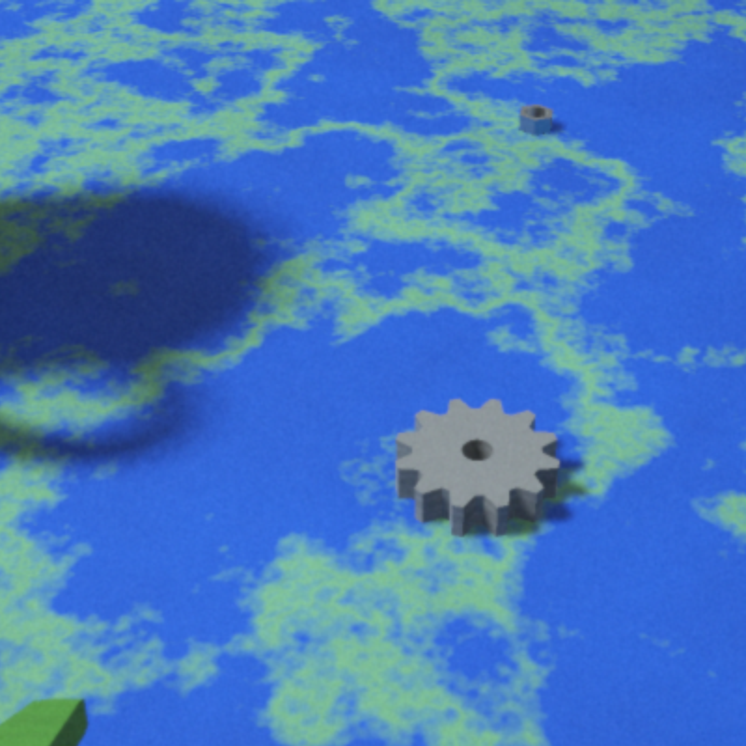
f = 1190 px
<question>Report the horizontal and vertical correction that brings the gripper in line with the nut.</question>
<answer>1.1 centimetres to the right and 5.3 centimetres up</answer>
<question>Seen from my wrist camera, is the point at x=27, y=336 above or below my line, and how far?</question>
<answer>1.2 centimetres up</answer>
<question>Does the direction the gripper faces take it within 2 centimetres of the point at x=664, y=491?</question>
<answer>no</answer>
